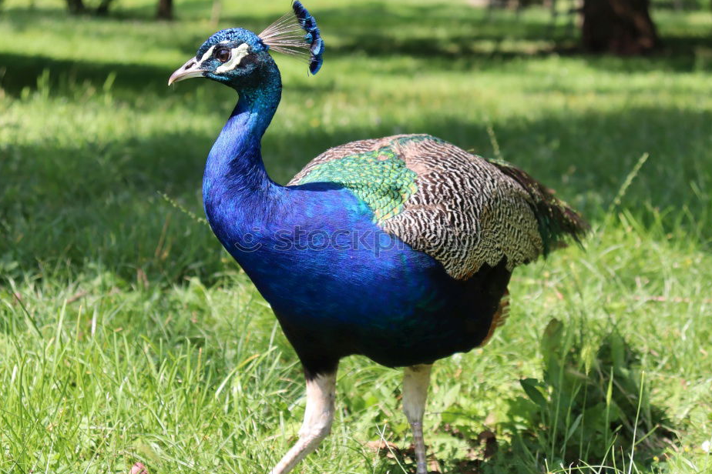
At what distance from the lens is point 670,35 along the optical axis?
15.3 meters

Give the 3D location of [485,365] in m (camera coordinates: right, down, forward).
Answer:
(0.51, 0.50, 3.34)

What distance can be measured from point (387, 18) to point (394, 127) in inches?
525

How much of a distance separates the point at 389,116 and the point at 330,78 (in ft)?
8.54

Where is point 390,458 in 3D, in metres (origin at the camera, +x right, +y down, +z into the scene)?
(0.12, 0.77, 2.93)

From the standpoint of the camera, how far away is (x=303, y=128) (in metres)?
6.41

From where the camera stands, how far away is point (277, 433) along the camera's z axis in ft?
9.44

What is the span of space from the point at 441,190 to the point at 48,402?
1.35 metres

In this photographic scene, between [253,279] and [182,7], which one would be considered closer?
[253,279]

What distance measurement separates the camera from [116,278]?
3642 mm

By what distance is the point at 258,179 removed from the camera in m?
2.21

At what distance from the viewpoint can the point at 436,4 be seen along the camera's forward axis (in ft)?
77.2

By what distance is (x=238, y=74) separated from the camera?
87.3 inches

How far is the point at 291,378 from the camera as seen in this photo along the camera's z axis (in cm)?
318

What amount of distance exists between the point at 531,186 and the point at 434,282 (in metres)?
0.96

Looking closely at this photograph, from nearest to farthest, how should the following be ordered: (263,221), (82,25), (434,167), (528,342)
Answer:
(263,221) → (434,167) → (528,342) → (82,25)

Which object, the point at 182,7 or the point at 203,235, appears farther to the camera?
the point at 182,7

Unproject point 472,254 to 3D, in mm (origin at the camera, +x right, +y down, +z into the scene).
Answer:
(341, 51, 2480)

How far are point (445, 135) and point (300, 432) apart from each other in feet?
13.6

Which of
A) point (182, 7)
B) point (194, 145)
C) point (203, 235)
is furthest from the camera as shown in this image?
point (182, 7)

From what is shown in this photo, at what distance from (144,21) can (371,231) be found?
14475 millimetres

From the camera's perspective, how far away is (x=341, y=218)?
7.37 feet

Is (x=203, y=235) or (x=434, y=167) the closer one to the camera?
(x=434, y=167)
